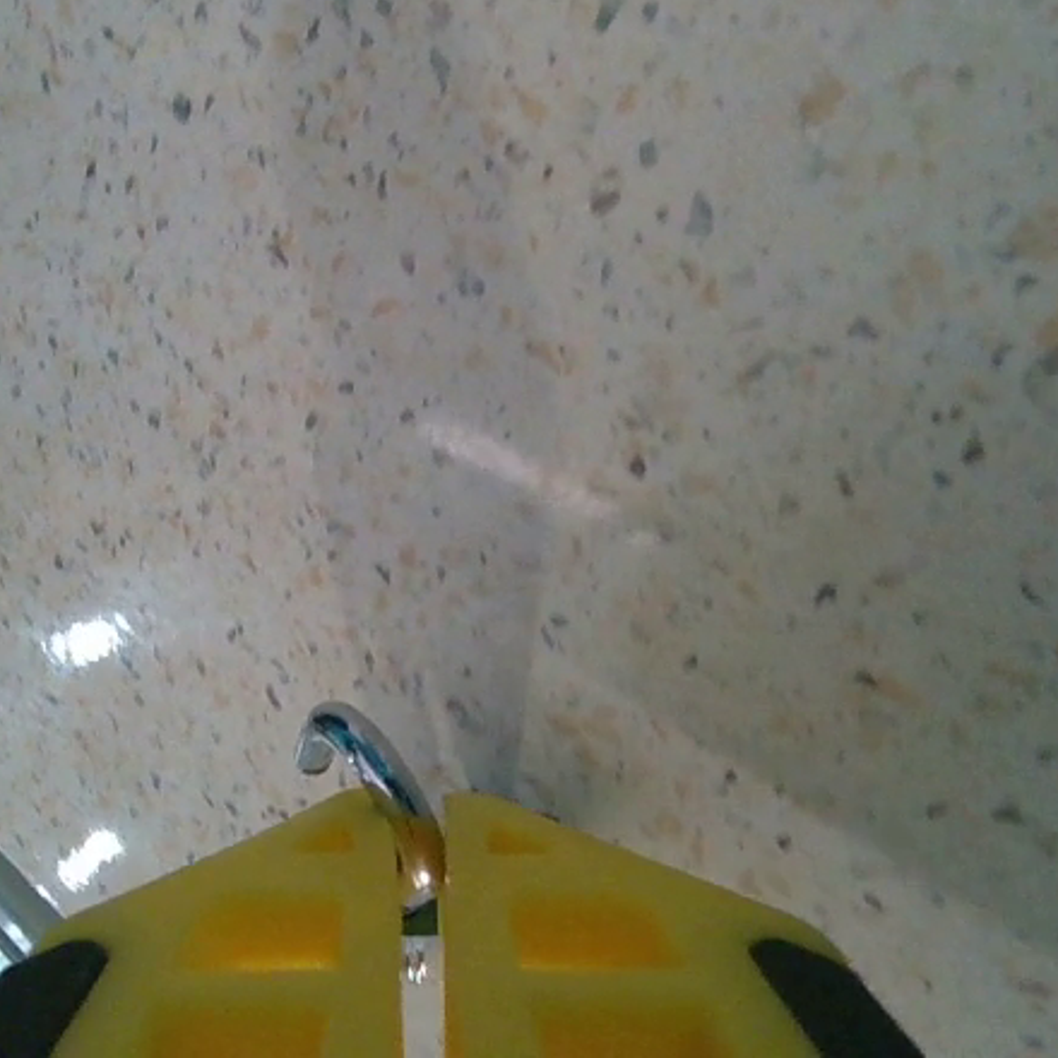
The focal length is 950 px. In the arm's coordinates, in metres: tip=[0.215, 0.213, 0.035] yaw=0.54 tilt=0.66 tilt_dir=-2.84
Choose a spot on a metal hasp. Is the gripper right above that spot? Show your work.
Metal hasp: pixel (424, 866)
Where the gripper would land: (560, 717)
Gap right in the image ≈ 0.005 m, after correcting for the viewing angle (in raw pixels, the point is left of the landing spot)
Gap up in the image ≈ 0.004 m
Image right, in the arm's axes = (cos(yaw), sin(yaw)) = (cos(0.54), sin(0.54)) = (0.858, 0.514)
Image up, in the arm's axes = (-sin(yaw), cos(yaw)) = (-0.514, 0.858)
Move = gap right × image right + gap up × image up = 0.005 × (0.858, 0.514) + 0.004 × (-0.514, 0.858) = (0.002, 0.006) m
New position = tip + move = (0.215, 0.213) + (0.002, 0.006) = (0.217, 0.219) m
Length of the move = √(0.002² + 0.006²) = 0.006 m
Lined up (within 0.02 m)? 0.006 < 0.02, so yes
